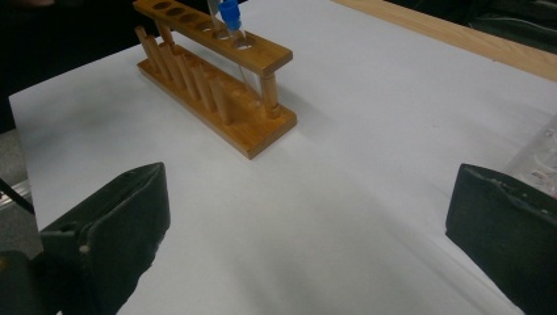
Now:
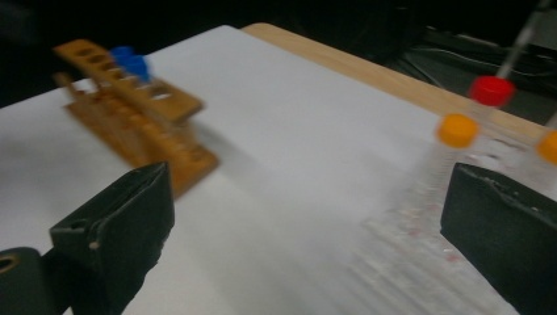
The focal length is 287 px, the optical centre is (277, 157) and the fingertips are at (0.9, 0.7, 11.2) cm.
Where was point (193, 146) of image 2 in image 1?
[274, 101]
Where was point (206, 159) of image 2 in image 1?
[286, 116]
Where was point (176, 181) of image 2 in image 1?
[253, 138]
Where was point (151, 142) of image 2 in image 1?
[228, 97]
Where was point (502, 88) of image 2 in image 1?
out of view
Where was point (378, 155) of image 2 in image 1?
[472, 120]
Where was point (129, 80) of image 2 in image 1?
[212, 31]
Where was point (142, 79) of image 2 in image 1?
[230, 27]
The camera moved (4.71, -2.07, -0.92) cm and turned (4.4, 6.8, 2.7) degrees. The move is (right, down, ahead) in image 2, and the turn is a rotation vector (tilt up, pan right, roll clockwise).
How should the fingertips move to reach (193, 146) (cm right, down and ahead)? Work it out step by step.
In image 1: (274, 101)
Lens distortion: small
Without the rotation = (274, 101) rotated by (-4.4, -6.8, -2.7) degrees = (238, 124)
Shift in x = 238 - 193 = 45 px
Pixels from centre = 238 - 277 = -39 px
Depth = (focal length · move right - pixels from centre · move ahead) / shift = (287 · 4.71 - (-39) · (-0.92)) / 45 = (1351.77 - 35.88) / 45 = 1315.89 / 45 = 29.2 cm
Right of the camera = (x - centre x) · depth / focal length = (193 - 277) · 29.2 / 287 = -8.5 cm
Down from the camera = (y - centre y) · depth / focal length = (146 - 157) · 29.2 / 287 = -1.1 cm
Offset = (right, down, depth) - fingertips = (-8.5, -1.1, 29.2) - (0.9, 0.7, 11.2) = (-9.4, -1.8, 18.0) cm
Would closing now pinch that exact spot? no
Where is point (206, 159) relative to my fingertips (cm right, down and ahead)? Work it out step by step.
In image 1: (286, 116)
Lens distortion: small
Without the rotation = (286, 116) rotated by (-4.4, -6.8, -2.7) degrees = (251, 139)
Shift in x = 251 - 206 = 45 px
Pixels from centre = 251 - 277 = -26 px
Depth = (focal length · move right - pixels from centre · move ahead) / shift = (287 · 4.71 - (-26) · (-0.92)) / 45 = (1351.77 - 23.92) / 45 = 1327.85 / 45 = 29.5 cm
Right of the camera = (x - centre x) · depth / focal length = (206 - 277) · 29.5 / 287 = -7.3 cm
Down from the camera = (y - centre y) · depth / focal length = (159 - 157) · 29.5 / 287 = 0.2 cm
Offset = (right, down, depth) - fingertips = (-7.3, 0.2, 29.5) - (0.9, 0.7, 11.2) = (-8.2, -0.5, 18.3) cm
Would closing now pinch that exact spot? no
